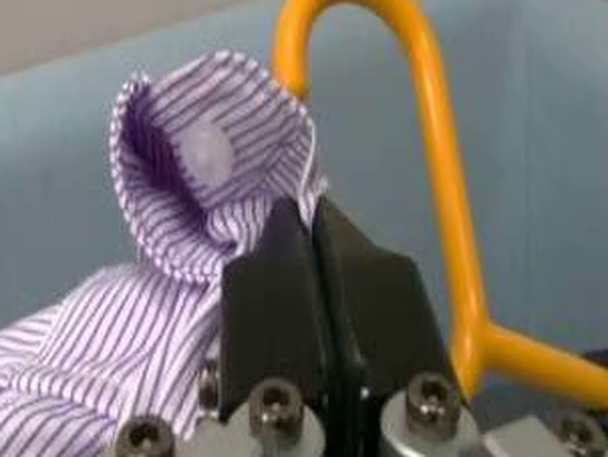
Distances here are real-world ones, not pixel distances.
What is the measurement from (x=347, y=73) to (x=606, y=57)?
0.254m

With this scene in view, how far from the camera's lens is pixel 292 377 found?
0.100 meters

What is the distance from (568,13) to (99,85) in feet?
1.550

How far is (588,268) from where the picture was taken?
703mm

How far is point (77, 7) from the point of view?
56.7 cm

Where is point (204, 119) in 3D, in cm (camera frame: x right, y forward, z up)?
(-2.2, 14.3, 1.8)

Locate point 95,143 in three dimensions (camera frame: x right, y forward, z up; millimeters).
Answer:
(-163, 497, 49)

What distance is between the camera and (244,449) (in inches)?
3.11

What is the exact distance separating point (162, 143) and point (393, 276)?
2.34 inches

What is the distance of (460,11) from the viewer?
0.678 meters

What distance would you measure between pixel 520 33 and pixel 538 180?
0.387 ft

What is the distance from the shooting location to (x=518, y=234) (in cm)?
75.7

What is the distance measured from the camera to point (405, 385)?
98mm

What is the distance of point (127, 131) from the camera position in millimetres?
145

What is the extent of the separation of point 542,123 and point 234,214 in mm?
623

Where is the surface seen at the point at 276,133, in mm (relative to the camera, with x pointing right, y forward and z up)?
(-6, 144, 15)

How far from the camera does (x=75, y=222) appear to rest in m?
0.494
